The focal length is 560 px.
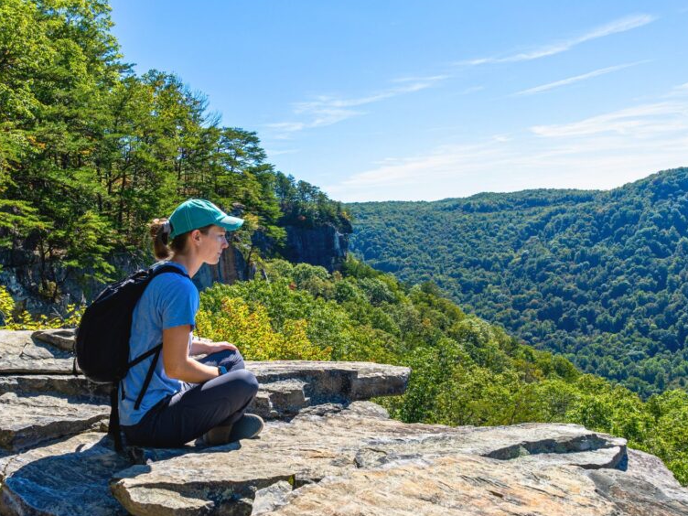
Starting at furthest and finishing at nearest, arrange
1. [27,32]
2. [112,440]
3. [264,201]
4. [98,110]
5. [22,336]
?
[264,201], [98,110], [27,32], [22,336], [112,440]

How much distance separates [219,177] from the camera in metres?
31.4

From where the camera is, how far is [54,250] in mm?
18075

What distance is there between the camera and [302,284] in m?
57.8

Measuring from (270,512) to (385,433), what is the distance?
2399mm

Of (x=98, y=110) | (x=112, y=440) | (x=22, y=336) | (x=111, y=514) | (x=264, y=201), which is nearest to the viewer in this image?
(x=111, y=514)

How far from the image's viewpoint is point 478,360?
61.5 metres

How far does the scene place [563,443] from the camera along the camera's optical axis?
4.68 metres

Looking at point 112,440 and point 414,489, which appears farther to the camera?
point 112,440

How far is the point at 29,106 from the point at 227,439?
48.6 feet

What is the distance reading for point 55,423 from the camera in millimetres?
4114

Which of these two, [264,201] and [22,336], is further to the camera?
[264,201]

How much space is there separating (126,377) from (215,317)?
11.9m

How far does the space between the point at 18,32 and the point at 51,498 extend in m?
15.2

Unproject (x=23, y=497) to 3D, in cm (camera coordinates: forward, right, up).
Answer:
(315, -184, -137)

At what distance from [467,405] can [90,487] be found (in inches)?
806

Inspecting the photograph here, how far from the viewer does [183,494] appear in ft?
9.81

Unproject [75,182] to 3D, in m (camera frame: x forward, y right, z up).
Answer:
(16.26, -7.97, 2.23)

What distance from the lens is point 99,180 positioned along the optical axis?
66.1 feet

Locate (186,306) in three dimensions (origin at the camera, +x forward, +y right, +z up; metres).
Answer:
(3.23, -0.93, -0.29)

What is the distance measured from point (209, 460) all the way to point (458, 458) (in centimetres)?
160

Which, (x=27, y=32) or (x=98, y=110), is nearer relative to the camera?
(x=27, y=32)

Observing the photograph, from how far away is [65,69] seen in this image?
18388 mm
